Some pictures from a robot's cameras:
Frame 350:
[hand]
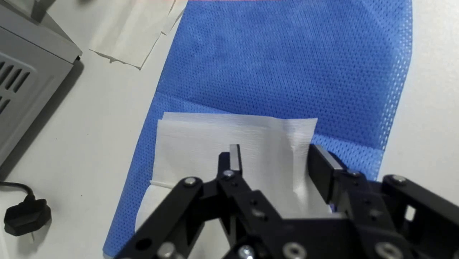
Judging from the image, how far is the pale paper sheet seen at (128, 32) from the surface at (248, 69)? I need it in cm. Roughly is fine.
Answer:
22
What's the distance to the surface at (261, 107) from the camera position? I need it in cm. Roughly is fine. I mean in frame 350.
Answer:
26
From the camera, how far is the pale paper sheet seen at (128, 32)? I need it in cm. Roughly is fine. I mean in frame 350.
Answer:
38
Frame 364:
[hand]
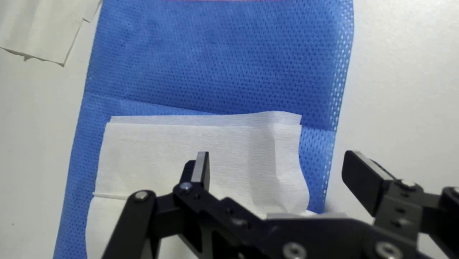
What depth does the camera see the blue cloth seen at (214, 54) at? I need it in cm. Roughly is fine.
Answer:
24
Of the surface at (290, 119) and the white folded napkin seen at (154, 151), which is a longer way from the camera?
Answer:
white folded napkin seen at (154, 151)
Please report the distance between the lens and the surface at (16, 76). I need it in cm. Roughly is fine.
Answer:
32
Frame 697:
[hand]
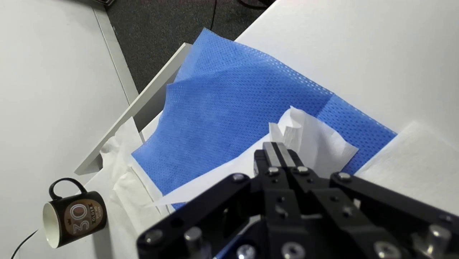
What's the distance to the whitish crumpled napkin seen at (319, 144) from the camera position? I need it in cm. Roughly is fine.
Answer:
21
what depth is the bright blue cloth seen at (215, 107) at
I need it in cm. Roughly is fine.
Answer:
30
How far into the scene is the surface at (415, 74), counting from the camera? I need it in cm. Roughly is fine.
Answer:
19
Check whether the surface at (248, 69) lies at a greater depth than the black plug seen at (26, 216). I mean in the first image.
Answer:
No
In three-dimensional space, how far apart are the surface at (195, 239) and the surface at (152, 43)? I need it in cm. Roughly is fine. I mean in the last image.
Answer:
190
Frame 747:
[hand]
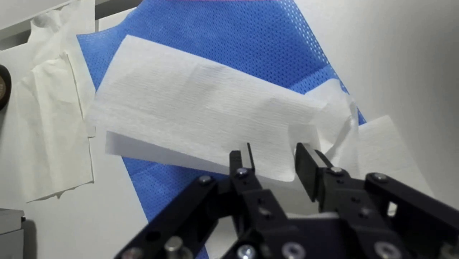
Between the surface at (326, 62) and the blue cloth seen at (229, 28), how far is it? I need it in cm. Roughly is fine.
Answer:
10
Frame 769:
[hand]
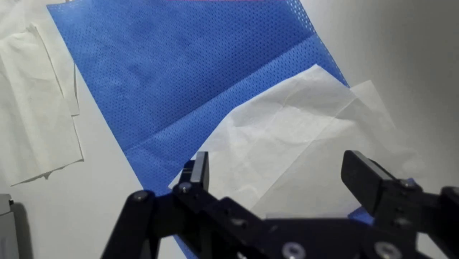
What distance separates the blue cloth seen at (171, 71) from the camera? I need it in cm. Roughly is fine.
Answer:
27
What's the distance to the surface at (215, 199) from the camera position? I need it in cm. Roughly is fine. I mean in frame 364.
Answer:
10
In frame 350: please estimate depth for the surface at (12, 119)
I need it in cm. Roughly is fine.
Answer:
39
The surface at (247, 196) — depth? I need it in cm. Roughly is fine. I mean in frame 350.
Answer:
10
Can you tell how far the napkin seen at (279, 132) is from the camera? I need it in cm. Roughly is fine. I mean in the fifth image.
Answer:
24
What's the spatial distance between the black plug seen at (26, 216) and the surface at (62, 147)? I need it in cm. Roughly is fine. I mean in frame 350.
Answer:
11
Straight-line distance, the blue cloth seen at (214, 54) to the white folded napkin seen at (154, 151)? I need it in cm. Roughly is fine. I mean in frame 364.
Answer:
11
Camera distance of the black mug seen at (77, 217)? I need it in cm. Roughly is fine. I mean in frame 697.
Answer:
46
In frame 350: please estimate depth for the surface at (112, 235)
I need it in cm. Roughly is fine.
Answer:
30
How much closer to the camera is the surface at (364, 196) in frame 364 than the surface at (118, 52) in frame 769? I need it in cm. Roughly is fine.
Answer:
15
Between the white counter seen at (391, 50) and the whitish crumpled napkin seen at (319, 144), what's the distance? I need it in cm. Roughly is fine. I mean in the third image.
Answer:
9
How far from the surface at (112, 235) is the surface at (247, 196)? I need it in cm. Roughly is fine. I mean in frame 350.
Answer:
26
